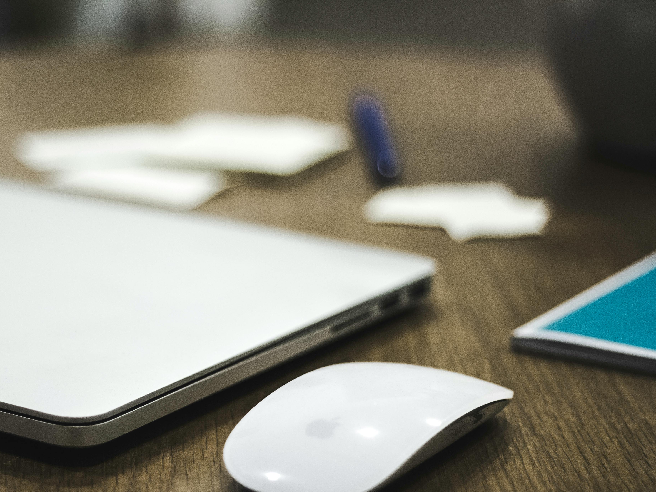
1. How far would I have to move to get from the blue pen at pixel <375, 138> to the white sticky note at pixel <252, 142> in a straight line? Roughly is fine. Tell me briefly.
I'd say 79mm.
2. Could you estimate how far the spot at pixel <20, 380> is from the camera? Roughly is fine. Tell me briefly.
The camera is 426mm from the spot at pixel <20, 380>.
3. At what distance from the camera does the white sticky note at pixel <252, 142> appear? Roughly is fine. Tell me briefly.
About 740mm from the camera.
